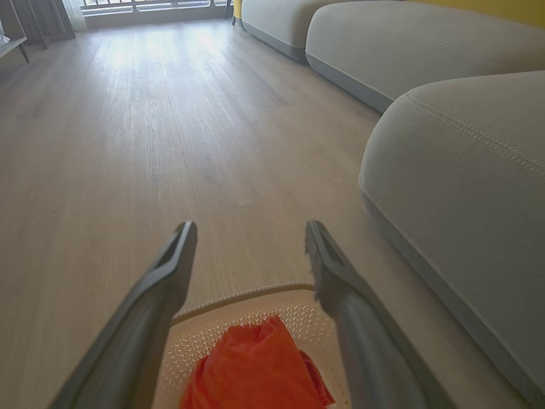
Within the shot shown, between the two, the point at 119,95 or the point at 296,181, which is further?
the point at 119,95

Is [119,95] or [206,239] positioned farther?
[119,95]

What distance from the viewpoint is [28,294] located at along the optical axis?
0.555 meters

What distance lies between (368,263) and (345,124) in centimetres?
67.4

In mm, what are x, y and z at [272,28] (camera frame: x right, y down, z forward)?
(-3, -1138, 1751)

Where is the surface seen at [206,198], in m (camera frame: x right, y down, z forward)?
(-0.188, -0.017, 0.781)

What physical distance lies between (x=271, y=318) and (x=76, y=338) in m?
0.374

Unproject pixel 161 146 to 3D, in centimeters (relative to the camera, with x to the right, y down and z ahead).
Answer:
(-39.9, -20.7, 97.4)

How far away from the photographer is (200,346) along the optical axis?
425 millimetres

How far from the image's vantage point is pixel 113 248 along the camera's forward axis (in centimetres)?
64.8

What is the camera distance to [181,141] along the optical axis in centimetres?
100.0

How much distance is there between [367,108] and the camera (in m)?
1.237

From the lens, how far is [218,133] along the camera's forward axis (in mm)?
1049

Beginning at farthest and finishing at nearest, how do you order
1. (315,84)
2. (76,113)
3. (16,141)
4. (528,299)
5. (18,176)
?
1. (315,84)
2. (76,113)
3. (16,141)
4. (18,176)
5. (528,299)

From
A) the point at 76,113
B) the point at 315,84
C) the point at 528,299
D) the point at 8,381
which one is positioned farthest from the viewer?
the point at 315,84

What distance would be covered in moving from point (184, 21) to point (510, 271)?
3146mm

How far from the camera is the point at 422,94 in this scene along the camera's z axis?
49.6cm

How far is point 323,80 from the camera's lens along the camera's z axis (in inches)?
58.03

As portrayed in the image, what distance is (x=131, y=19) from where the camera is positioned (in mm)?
2500

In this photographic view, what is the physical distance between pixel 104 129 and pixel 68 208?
0.461 meters

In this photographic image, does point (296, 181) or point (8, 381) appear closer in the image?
point (8, 381)

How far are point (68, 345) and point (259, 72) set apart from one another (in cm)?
151.0

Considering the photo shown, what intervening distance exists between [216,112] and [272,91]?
0.344 metres
